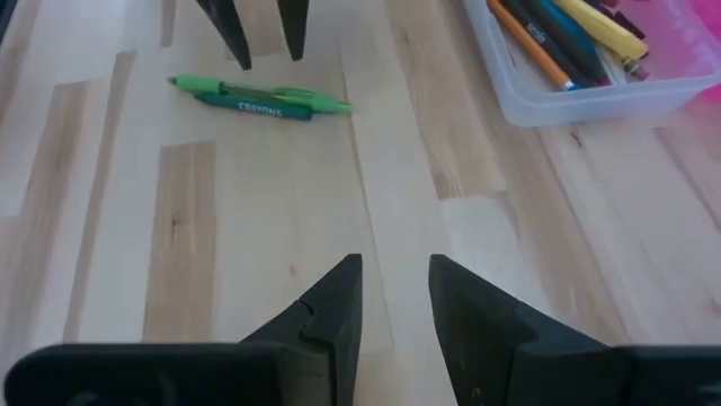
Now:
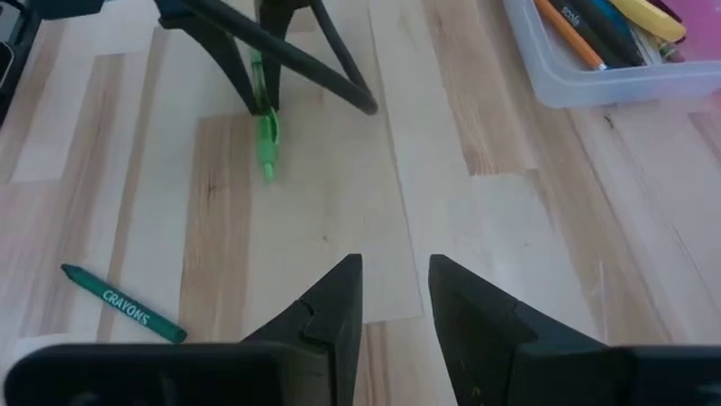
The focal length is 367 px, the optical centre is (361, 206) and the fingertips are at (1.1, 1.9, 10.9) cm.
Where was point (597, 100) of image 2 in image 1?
[564, 120]
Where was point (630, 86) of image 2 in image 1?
[595, 105]
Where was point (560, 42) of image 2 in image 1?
[527, 58]
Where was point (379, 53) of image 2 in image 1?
[346, 74]
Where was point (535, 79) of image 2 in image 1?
[502, 99]
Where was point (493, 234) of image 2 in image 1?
[463, 258]
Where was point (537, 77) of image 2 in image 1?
[504, 98]
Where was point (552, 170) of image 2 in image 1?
[522, 191]
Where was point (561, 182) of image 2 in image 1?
[530, 203]
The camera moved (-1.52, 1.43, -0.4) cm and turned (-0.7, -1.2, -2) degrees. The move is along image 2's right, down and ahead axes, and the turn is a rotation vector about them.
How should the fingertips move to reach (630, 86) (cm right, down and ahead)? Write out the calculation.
Match in image 1: (595, 105)
Lens distortion: small
With the camera's turn undone = (595, 105) rotated by (0.7, 1.2, 2) degrees = (610, 107)
Disparity in y = 107 − 86 = 21 px
Pixels from centre = 107 − 206 = -99 px
Depth = (focal length × move down − pixels from centre × move ahead) ÷ disparity = (367 × 1.43 − (-99) × (-0.4)) ÷ 21 = (524.81 − 39.6) ÷ 21 = 485.21 ÷ 21 = 23.1 cm
Right of the camera ≈ 17.1 cm
Down from the camera ≈ -7.7 cm
Offset = (right, down, depth) − fingertips = (17.1, -7.7, 23.1) − (1.1, 1.9, 10.9) = (16.0, -9.6, 12.2) cm
Is that point where the fingertips would close? no
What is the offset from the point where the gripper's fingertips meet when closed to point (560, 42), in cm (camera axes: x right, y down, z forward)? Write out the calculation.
Match in image 1: (527, 58)
Lens distortion: small
With the camera's turn undone = (527, 58) rotated by (0.7, 1.2, 2) degrees = (542, 57)
Disparity in x = 542 − 560 = -18 px
Pixels from centre = 542 − 361 = 181 px
Depth = (focal length × move right − pixels from centre × move ahead) ÷ disparity = (367 × (-1.52) − 181 × (-0.4)) ÷ (-18) = (-557.84 − (-72.4)) ÷ (-18) = -485.44 ÷ (-18) = 27.0 cm
Right of the camera ≈ 14.8 cm
Down from the camera ≈ -12.2 cm
Offset = (right, down, depth) − fingertips = (14.8, -12.2, 27.0) − (1.1, 1.9, 10.9) = (13.7, -14.1, 16.1) cm
Is that point where the fingertips would close? no
